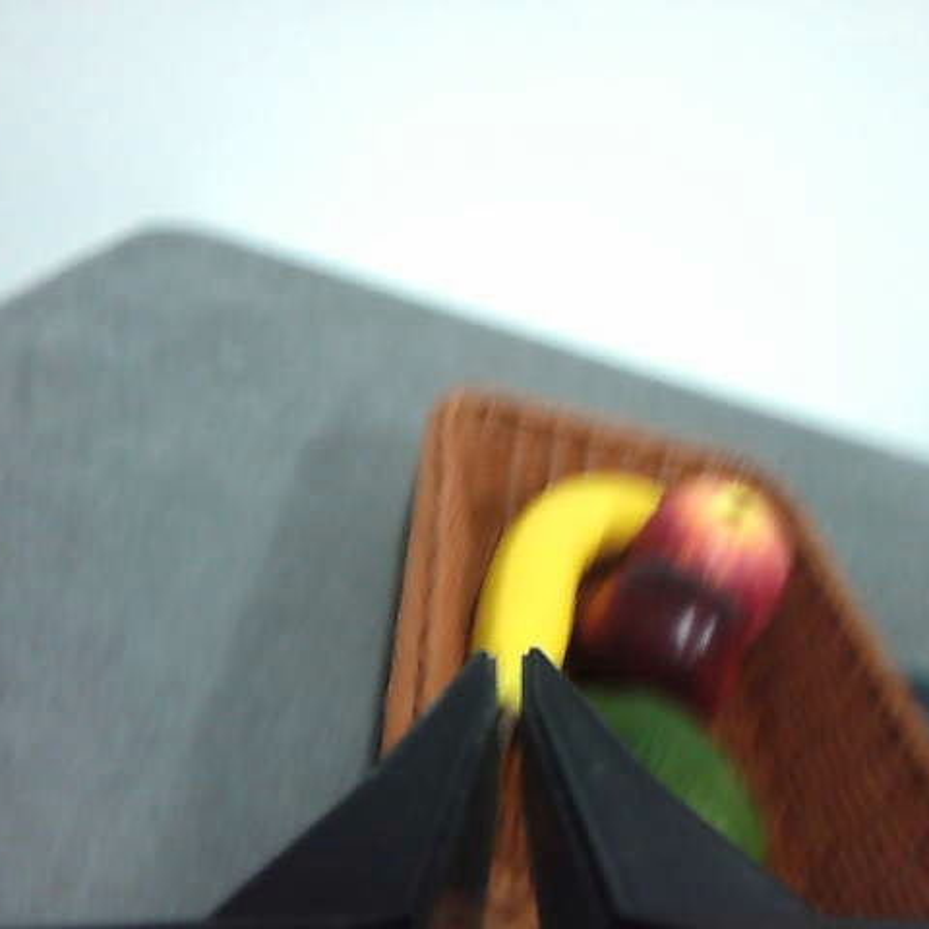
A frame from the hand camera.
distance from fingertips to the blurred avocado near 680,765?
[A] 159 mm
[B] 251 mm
A

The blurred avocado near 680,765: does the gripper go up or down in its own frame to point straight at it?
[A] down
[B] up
A

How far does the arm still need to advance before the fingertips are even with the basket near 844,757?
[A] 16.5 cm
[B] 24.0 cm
A

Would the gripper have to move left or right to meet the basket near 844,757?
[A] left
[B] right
B

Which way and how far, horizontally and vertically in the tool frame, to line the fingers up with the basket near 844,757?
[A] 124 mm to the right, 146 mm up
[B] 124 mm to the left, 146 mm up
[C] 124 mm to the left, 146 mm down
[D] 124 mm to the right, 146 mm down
D

